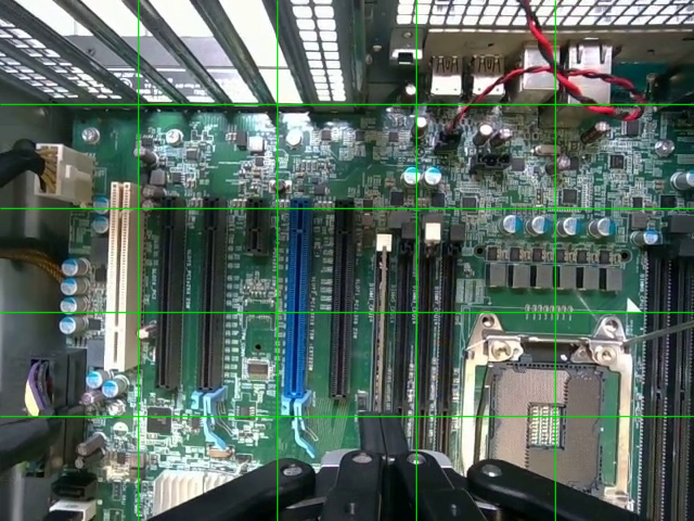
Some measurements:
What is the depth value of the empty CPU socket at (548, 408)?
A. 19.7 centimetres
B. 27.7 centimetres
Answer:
A
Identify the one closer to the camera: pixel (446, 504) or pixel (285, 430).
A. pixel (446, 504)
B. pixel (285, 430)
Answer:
A
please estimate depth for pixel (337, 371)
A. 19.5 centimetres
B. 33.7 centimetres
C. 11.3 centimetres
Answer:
A
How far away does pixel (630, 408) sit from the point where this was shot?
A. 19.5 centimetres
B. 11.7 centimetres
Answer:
A
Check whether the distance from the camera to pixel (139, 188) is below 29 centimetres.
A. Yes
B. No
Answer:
A
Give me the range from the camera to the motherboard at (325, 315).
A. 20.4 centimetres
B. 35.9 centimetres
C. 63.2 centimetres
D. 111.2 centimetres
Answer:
A
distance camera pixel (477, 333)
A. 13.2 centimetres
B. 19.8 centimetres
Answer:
B
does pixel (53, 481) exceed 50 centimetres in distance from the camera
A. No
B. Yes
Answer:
A
